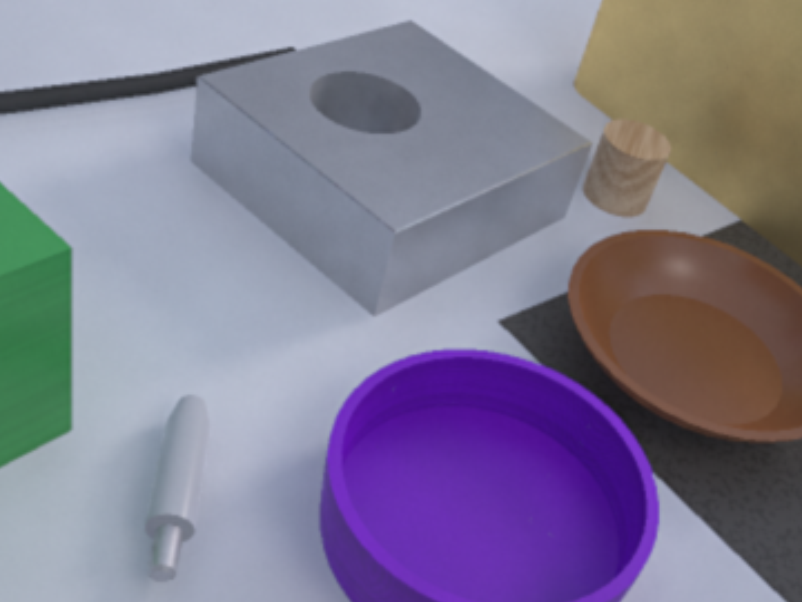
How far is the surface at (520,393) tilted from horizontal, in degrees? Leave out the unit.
87
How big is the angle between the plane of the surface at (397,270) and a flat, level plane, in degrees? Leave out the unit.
89
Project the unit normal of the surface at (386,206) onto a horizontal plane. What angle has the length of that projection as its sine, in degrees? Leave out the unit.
1
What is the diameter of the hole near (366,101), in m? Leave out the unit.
0.03
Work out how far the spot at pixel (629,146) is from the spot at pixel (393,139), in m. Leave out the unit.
0.08
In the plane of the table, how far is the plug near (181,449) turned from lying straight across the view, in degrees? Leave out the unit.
89
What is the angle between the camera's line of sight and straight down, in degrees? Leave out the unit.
49
